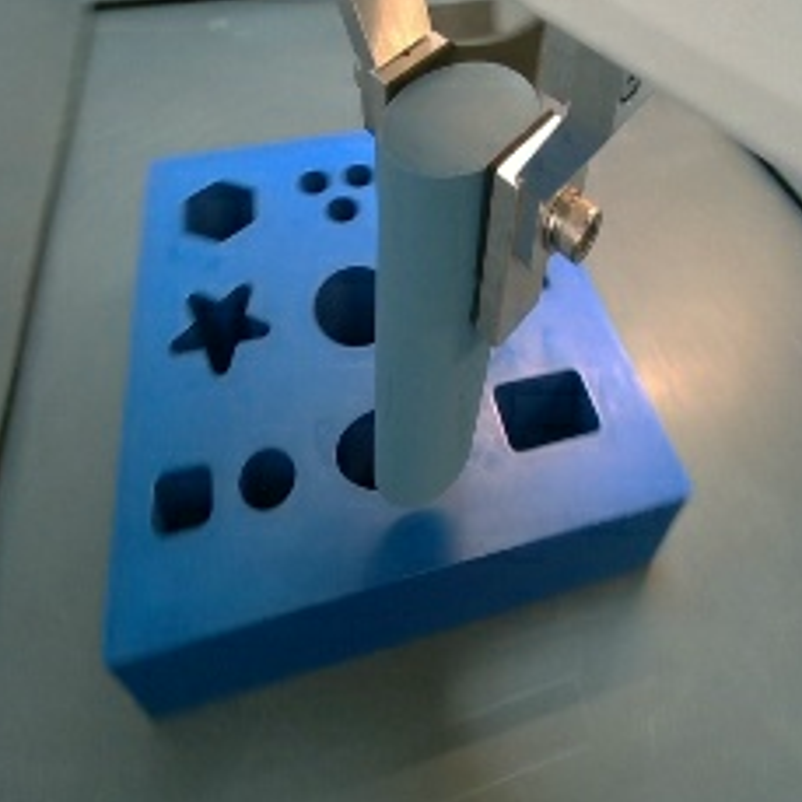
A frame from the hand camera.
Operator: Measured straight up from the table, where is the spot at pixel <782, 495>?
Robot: roughly 0 mm
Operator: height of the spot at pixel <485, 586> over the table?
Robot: roughly 27 mm
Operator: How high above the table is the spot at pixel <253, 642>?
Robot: roughly 37 mm
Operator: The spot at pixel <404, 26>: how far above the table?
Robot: roughly 180 mm
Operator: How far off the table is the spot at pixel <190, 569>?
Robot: roughly 49 mm
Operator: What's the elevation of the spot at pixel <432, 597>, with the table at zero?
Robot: roughly 31 mm
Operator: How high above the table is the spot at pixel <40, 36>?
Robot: roughly 25 mm
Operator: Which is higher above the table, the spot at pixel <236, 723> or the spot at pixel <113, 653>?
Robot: the spot at pixel <113, 653>
